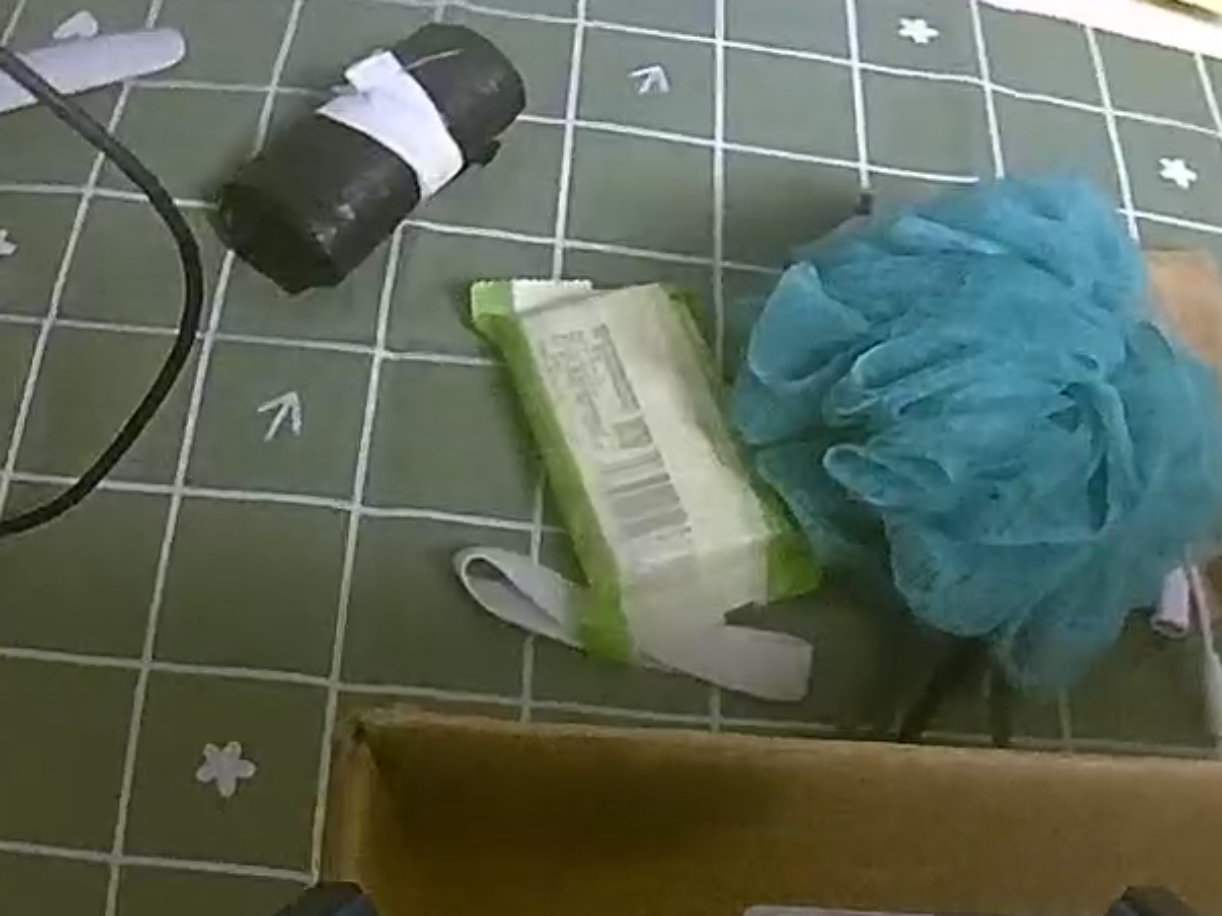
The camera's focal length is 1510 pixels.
Prompt: To avoid crossing, the arm entering from the image's right edge should take which object, the teal bath pouf or the green wipes pack?
Response: the teal bath pouf

Prompt: Splitting the image down the middle and listing items per half, on which half's list, right or left, does the teal bath pouf not appear?
Response: left

Prompt: Which side of the cardboard box @ <1062, 840> do I nudge, right or left, so it ends up closer to the middle of the image?
Response: right

